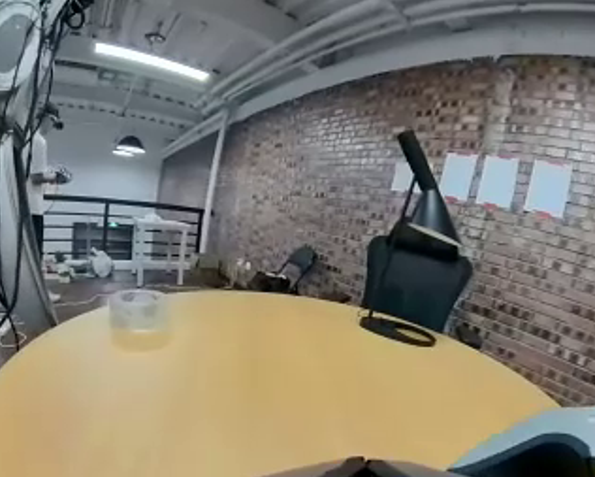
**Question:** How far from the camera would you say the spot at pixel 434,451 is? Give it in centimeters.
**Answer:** 24.5

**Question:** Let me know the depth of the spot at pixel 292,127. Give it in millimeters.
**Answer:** 3316

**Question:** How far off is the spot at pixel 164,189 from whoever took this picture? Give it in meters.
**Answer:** 6.469

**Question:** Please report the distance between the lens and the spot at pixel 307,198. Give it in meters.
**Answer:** 2.893

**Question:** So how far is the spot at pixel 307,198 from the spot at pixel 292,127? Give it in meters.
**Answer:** 0.976

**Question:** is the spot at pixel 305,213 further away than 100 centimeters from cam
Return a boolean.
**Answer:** True

